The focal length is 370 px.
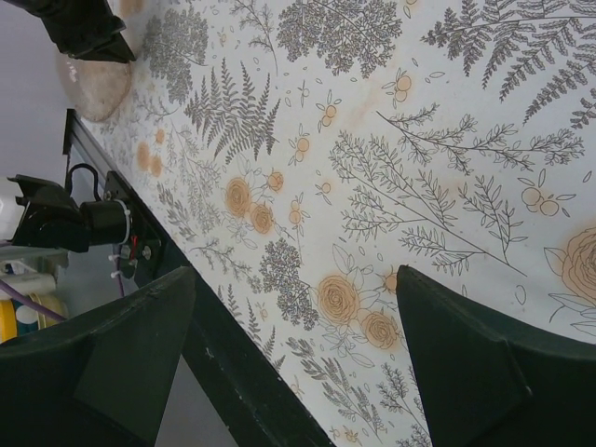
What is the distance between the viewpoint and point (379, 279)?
0.262 metres

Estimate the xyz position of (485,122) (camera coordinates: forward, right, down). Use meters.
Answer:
(0.207, 0.107, -0.060)

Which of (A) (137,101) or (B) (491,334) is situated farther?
(A) (137,101)

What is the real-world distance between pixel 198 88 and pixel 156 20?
0.440 feet

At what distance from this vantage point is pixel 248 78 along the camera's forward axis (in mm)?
342

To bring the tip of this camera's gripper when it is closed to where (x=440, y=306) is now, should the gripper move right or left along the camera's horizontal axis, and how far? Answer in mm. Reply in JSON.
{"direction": "right", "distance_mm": 41}

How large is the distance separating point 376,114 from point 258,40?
148 millimetres

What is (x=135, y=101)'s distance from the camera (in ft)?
1.658

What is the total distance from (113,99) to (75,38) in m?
0.158

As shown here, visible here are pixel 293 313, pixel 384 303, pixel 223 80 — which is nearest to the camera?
pixel 384 303

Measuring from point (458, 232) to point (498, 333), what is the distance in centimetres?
15.4

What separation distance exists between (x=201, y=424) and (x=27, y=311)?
1.746 ft

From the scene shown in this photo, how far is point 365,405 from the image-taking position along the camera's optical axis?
27.9cm

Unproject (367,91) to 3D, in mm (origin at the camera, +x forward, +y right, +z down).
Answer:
(258, 49, -96)

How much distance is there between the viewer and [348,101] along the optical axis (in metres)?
0.269

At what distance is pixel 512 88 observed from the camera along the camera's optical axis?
0.645 feet

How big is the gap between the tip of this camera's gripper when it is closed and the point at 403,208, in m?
0.125

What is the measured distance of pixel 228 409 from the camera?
40.6 cm

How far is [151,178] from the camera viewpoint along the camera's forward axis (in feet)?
1.601

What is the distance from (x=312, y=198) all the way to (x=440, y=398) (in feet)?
0.693

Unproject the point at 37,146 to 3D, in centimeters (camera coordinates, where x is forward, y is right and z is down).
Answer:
(68.7, -49.5, -15.4)

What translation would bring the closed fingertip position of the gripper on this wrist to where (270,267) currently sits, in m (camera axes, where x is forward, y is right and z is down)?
(0.191, -0.024, 0.018)

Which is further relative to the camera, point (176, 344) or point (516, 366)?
point (176, 344)

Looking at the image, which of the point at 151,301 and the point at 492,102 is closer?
the point at 151,301

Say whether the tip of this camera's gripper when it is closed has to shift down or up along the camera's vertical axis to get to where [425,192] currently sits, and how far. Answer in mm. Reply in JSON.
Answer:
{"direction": "up", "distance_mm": 42}

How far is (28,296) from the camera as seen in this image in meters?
0.798

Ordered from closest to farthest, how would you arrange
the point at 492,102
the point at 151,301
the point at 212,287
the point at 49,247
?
the point at 151,301 < the point at 492,102 < the point at 212,287 < the point at 49,247
